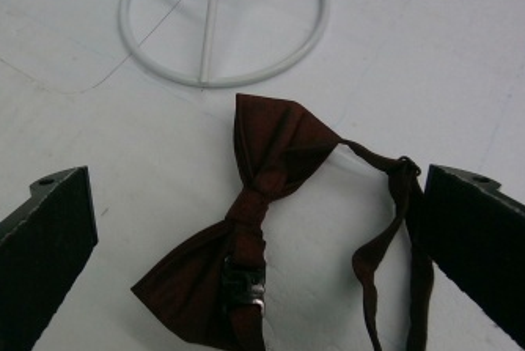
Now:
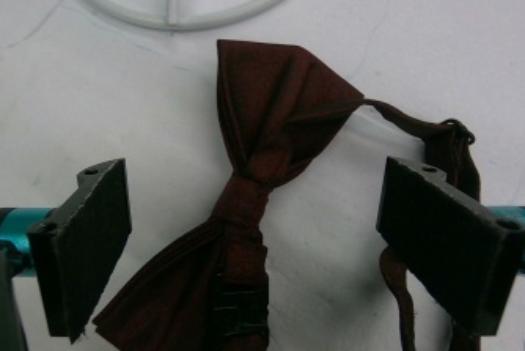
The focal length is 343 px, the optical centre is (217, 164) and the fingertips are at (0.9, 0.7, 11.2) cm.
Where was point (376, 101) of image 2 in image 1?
[349, 141]
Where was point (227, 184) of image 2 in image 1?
[238, 196]
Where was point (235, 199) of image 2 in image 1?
[243, 204]
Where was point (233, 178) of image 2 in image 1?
[243, 191]
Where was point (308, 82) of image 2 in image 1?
[301, 127]
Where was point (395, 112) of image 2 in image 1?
[363, 149]
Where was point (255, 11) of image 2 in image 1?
[265, 77]
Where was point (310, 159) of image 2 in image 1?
[301, 182]
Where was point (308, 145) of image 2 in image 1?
[300, 172]
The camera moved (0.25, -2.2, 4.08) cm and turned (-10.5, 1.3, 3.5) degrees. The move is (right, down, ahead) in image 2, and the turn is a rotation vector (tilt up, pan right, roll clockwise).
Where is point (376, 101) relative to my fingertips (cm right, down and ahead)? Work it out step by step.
Match in image 1: (349, 141)
Lens distortion: small
Corrected for the turn = (349, 141) rotated by (10.5, -1.3, -3.5) degrees = (341, 69)
Shift in x = 341 - 376 = -35 px
Pixels from centre = 341 - 217 = 124 px
Depth = (focal length · move right - pixels from centre · move ahead) / shift = (343 · 0.25 - 124 · 4.08) / (-35) = (85.75 - 505.92) / (-35) = -420.17 / (-35) = 12.0 cm
Right of the camera = (x - centre x) · depth / focal length = (376 - 217) · 12.0 / 343 = 5.6 cm
Down from the camera = (y - centre y) · depth / focal length = (101 - 164) · 12.0 / 343 = -2.2 cm
From the fingertips = (right, down, depth) - fingertips = (5.6, -2.2, 12.0) - (0.9, 0.7, 11.2) = (4.7, -2.9, 0.8) cm
Between the fingers? no
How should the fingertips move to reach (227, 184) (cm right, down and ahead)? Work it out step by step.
Match in image 1: (238, 196)
Lens distortion: small
Corrected for the turn = (238, 196) rotated by (10.5, -1.3, -3.5) degrees = (230, 132)
Shift in y = 132 - 184 = -52 px
Pixels from centre = 132 - 164 = -32 px
Depth = (focal length · move down - pixels from centre · move ahead) / shift = (343 · (-2.2) - (-32) · 4.08) / (-52) = (-754.6 - (-130.56)) / (-52) = -624.04 / (-52) = 12.0 cm
Right of the camera = (x - centre x) · depth / focal length = (227 - 217) · 12.0 / 343 = 0.3 cm
Down from the camera = (y - centre y) · depth / focal length = (184 - 164) · 12.0 / 343 = 0.7 cm
From the fingertips = (right, down, depth) - fingertips = (0.3, 0.7, 12.0) - (0.9, 0.7, 11.2) = (-0.6, 0.0, 0.8) cm
Between the fingers? maybe
